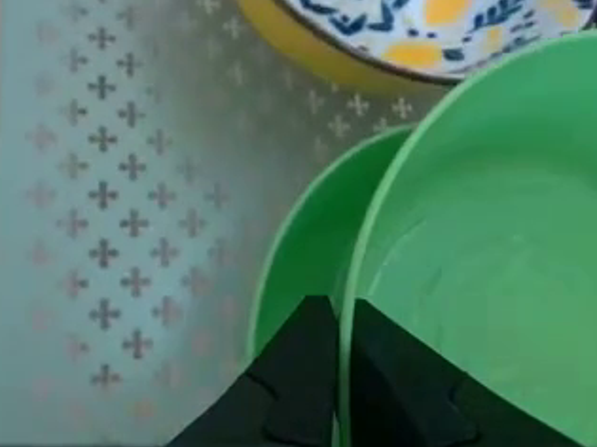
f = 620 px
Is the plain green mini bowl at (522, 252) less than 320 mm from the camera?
yes

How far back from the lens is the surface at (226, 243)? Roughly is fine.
about 311 mm

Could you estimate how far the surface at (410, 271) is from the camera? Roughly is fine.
about 138 mm

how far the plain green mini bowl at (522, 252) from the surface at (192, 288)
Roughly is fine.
about 189 mm

